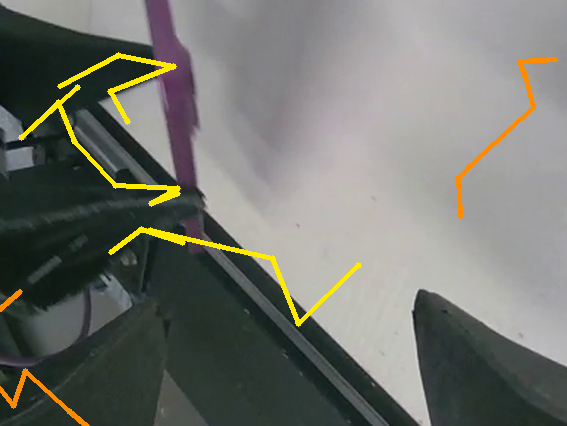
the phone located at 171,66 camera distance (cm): 17.5
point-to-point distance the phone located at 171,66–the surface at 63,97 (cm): 11.4
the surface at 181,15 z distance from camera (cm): 34.6
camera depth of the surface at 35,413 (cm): 7.6
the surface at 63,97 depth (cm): 26.7
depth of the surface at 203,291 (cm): 39.8
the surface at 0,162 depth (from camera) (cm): 26.2
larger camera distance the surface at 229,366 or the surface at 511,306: surface at 229,366
